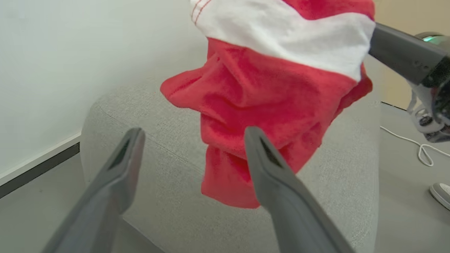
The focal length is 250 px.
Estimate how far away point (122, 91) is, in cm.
52.3
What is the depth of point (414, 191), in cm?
86.1
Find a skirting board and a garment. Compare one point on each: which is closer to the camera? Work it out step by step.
Skirting board: pixel (16, 176), depth ≈ 65.3 cm
Garment: pixel (282, 14), depth ≈ 15.8 cm
Compare the depths: 15.8 < 65.3
Closer to the camera: garment
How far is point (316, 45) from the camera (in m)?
0.152
